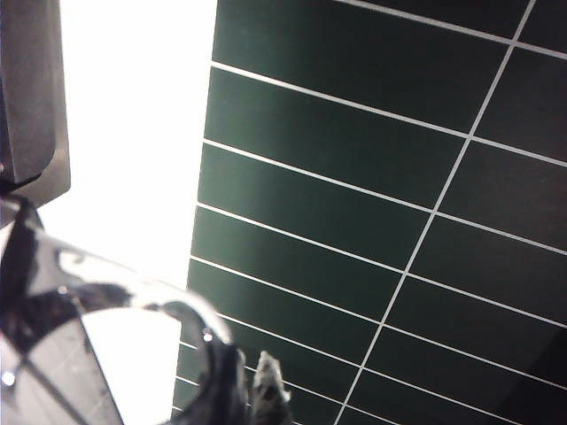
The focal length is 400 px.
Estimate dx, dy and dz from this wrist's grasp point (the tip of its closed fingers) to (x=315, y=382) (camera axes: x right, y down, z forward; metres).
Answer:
(0.045, 0.190, 0.442)

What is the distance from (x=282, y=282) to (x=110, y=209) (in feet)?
0.666

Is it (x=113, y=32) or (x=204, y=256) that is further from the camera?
(x=204, y=256)

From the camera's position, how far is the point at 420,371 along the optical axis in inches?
19.23

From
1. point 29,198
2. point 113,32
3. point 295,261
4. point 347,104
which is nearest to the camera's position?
point 29,198

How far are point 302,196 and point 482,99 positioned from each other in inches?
7.22

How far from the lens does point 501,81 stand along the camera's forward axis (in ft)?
1.076

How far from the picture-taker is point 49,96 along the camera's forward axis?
0.266 metres

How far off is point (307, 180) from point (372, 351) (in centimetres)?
23.5

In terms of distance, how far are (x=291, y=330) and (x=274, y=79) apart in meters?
0.304

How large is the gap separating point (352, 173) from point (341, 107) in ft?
0.211

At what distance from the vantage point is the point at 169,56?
369 mm

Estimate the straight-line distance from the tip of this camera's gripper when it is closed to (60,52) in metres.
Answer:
0.263

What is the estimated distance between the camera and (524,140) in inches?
13.54

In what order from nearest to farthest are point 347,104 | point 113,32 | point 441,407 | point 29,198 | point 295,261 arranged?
point 29,198, point 113,32, point 347,104, point 295,261, point 441,407

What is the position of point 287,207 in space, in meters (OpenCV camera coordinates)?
(-0.001, -0.004, 0.425)

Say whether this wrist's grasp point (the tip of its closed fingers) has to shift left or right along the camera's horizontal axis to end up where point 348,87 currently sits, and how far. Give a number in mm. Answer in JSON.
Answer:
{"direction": "right", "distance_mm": 62}

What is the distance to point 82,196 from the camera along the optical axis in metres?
0.348

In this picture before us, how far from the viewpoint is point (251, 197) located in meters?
0.429

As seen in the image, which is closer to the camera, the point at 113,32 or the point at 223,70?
the point at 113,32

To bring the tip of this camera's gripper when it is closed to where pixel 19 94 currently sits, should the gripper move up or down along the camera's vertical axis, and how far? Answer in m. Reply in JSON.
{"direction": "up", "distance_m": 0.107}

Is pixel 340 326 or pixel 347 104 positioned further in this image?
pixel 340 326

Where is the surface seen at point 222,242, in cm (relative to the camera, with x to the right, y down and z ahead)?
(-7.6, 3.6, 46.6)

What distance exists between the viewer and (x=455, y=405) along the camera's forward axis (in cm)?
50.0

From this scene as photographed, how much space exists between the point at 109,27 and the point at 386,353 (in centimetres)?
44.2

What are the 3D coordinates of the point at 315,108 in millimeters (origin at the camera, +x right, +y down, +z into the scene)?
(25, -95, 371)

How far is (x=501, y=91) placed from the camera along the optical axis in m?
0.331
